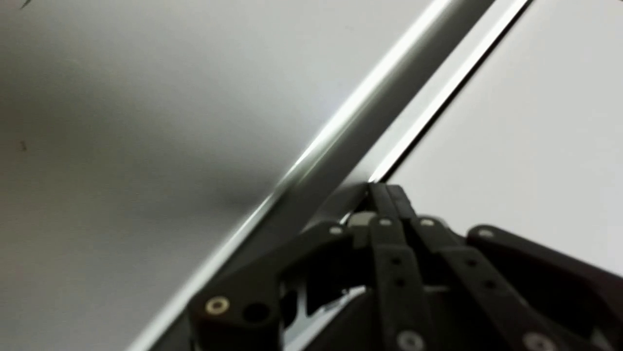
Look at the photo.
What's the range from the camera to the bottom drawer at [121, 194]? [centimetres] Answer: It's about 16.1 cm away.
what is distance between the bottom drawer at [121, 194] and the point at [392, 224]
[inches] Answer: ~4.7 in
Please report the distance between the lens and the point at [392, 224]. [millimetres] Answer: Estimated at 128 mm.
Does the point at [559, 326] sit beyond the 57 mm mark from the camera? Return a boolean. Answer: True
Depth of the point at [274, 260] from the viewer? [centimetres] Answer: About 10.9 cm from the camera.
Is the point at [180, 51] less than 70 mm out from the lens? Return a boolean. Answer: False
